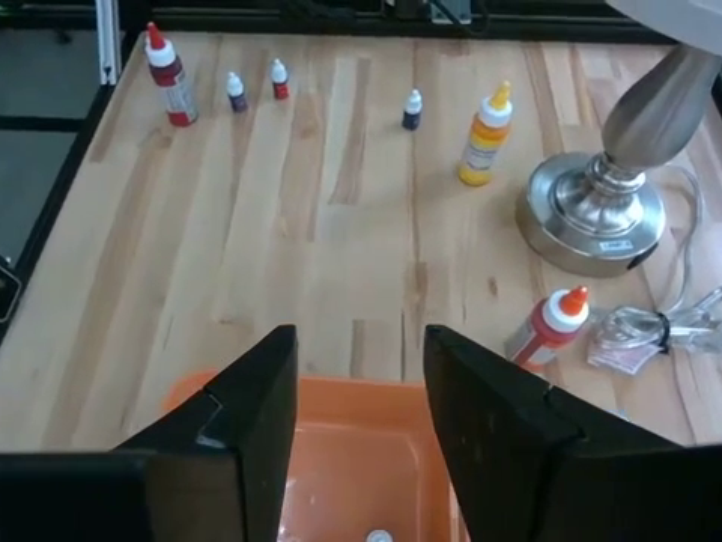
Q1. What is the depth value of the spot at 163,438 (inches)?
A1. 2.3 inches

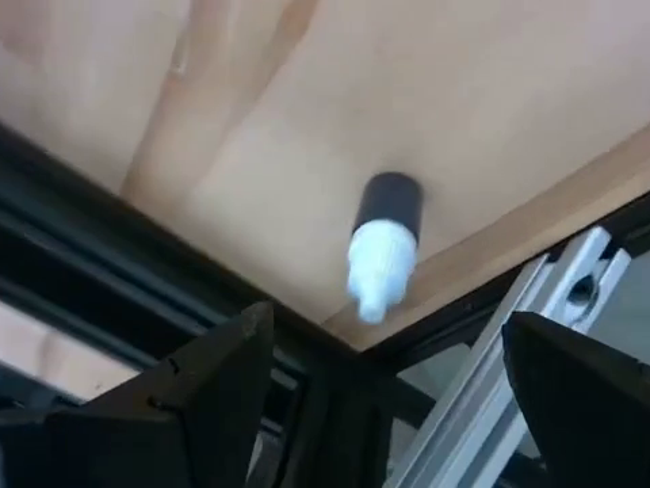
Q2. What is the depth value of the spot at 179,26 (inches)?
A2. 4.5 inches

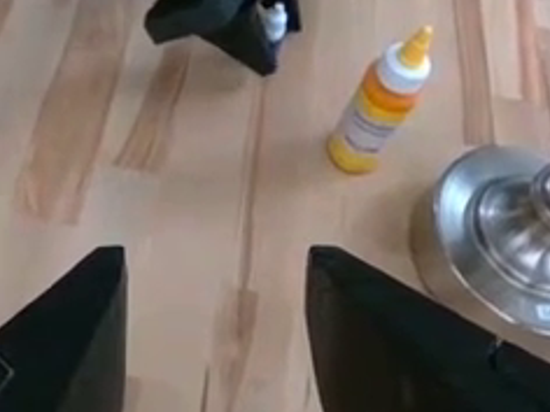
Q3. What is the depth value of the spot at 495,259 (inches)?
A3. 18.0 inches

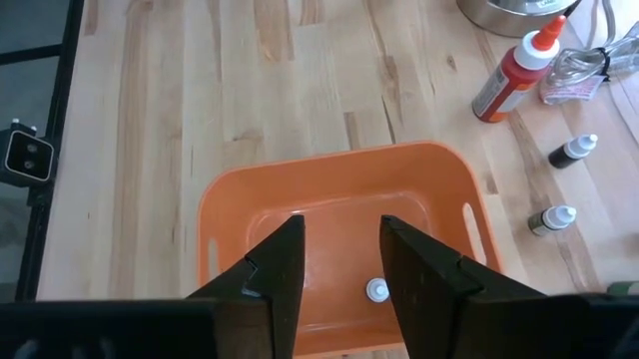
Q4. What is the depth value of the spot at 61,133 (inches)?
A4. 14.5 inches

